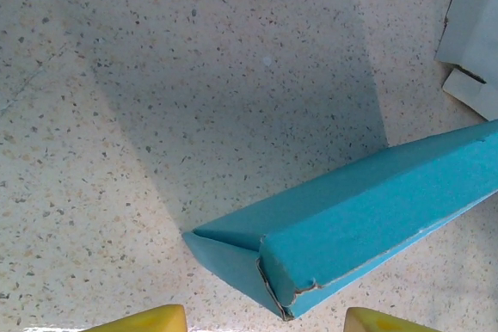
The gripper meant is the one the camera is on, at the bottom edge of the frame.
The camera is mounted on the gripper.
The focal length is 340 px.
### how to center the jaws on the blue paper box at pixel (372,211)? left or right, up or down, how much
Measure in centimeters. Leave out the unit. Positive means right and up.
[3.9, 1.4]

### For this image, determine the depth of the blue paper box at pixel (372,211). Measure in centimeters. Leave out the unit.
12.2

